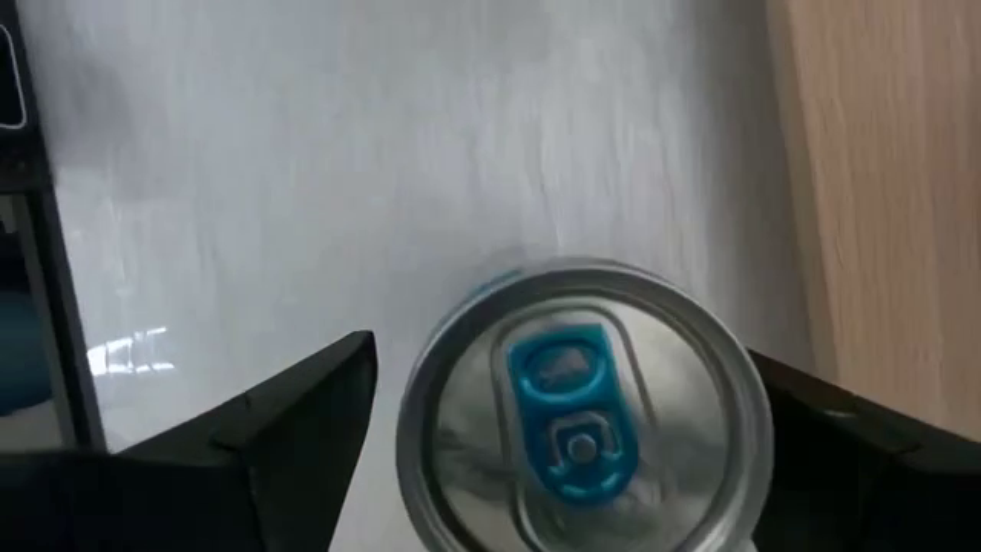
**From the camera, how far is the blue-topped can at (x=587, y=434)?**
The camera is separated from the blue-topped can at (x=587, y=434) by 2.7 in.

